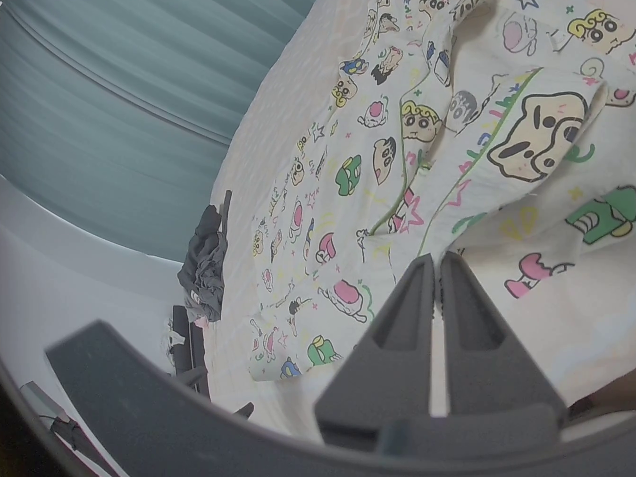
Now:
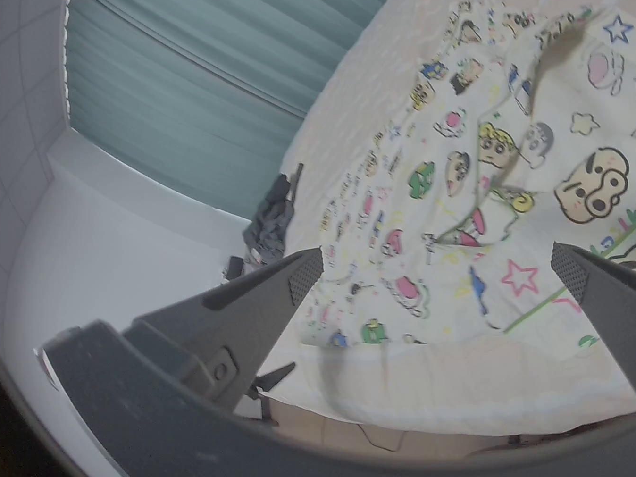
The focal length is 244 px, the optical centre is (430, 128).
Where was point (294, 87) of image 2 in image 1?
[219, 112]
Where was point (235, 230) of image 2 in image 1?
[172, 275]
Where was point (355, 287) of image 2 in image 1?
[294, 305]
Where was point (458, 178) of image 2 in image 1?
[385, 164]
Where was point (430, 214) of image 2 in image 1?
[361, 208]
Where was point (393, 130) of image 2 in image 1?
[317, 132]
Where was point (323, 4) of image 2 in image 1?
[245, 20]
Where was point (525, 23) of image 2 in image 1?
[440, 5]
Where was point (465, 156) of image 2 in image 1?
[391, 141]
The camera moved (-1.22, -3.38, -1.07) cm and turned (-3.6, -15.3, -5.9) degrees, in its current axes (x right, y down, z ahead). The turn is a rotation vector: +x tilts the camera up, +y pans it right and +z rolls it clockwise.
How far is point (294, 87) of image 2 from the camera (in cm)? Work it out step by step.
Match in image 1: (219, 112)
Lens distortion: too large to triangulate
Depth by eye ≈ 160.7 cm
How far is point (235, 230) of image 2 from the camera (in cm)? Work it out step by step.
Match in image 1: (172, 275)
Lens distortion: too large to triangulate
Depth by eye ≈ 199.1 cm
